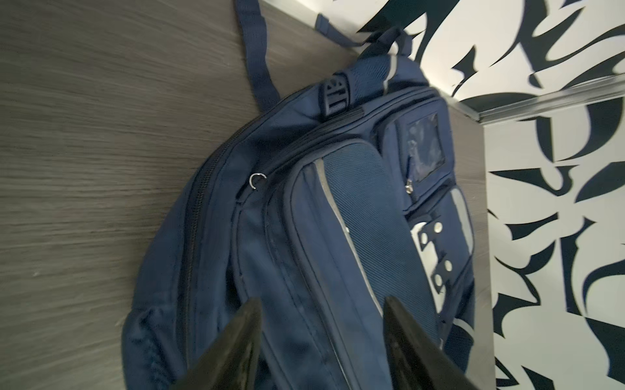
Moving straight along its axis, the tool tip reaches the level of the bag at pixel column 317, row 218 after 0.08 m.
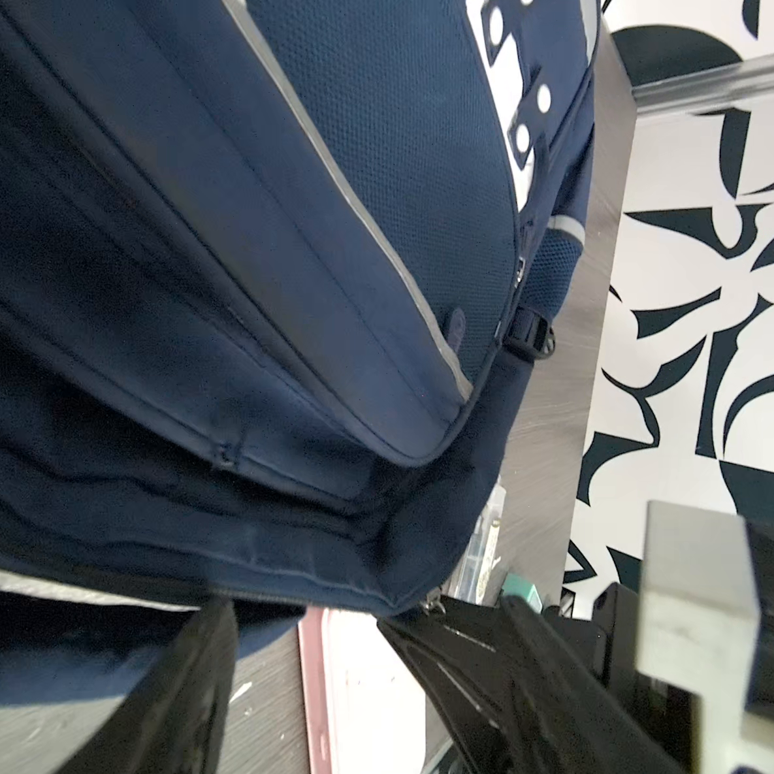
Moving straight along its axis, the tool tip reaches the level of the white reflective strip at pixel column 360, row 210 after 0.09 m.
